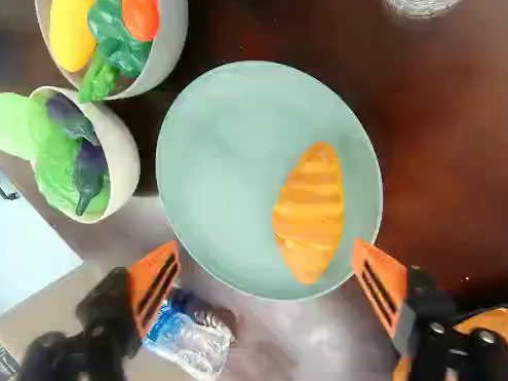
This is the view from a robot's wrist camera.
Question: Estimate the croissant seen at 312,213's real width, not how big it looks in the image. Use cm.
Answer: 6.3 cm.

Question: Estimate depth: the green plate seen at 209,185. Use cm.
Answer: 28.9 cm.

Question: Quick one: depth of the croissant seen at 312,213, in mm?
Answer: 211 mm.

